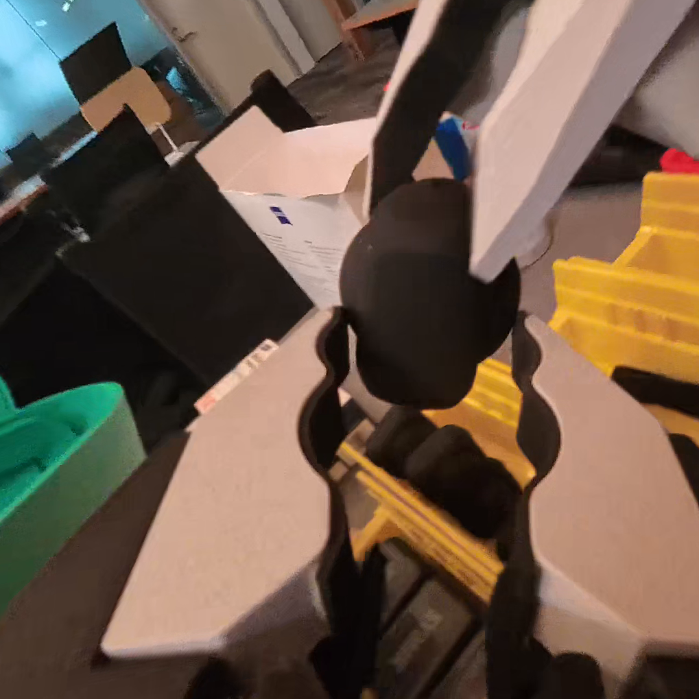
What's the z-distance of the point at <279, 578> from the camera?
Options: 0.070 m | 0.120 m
0.070 m
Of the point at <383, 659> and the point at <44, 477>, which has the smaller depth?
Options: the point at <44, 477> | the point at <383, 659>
the point at <44, 477>
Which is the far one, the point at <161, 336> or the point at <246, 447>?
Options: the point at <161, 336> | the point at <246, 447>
the point at <161, 336>
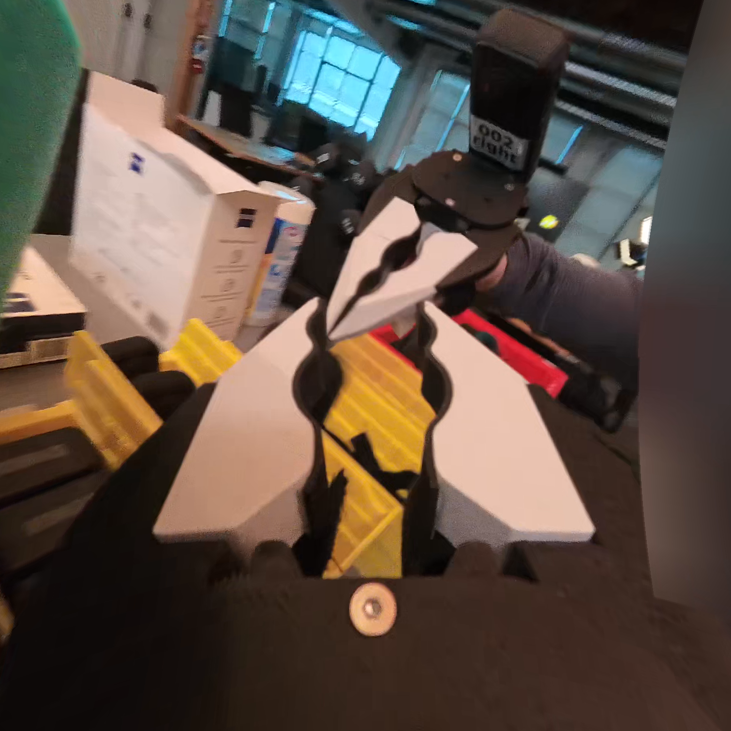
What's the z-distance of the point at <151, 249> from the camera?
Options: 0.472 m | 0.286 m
0.472 m
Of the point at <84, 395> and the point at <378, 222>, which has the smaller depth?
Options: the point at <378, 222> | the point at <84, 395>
the point at <378, 222>
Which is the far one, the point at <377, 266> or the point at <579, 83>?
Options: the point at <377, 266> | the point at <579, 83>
the point at <579, 83>
